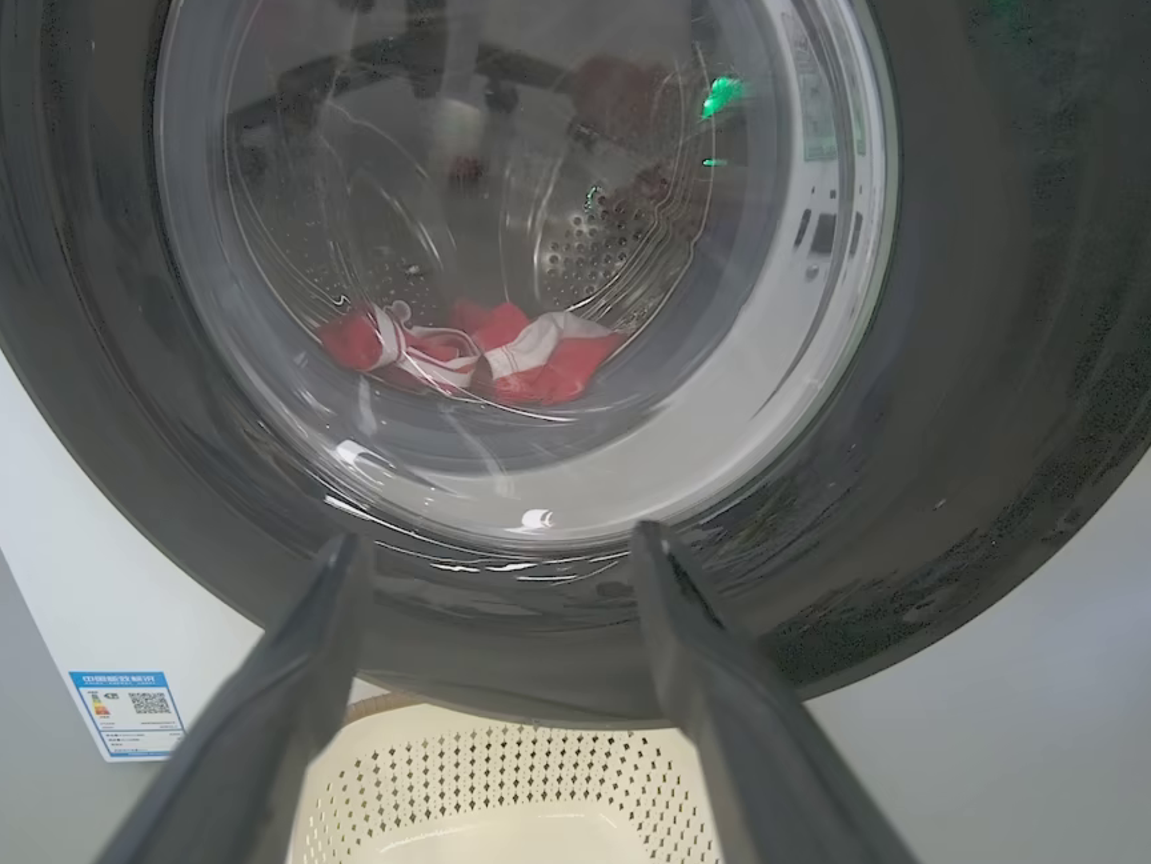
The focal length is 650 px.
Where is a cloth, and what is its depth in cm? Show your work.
Location: (524, 359)
Edge pixels: (326, 324), (597, 367)
Size in pixels = √((597 − 326)² + (367 − 324)²) = 274 px
Actual size ≈ 17.4 cm
Distance = focal length × actual size / size in pixels = 650 × 17.4 / 274 = 41.3 cm
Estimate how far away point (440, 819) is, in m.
0.499
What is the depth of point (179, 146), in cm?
29.1
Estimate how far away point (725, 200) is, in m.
0.350
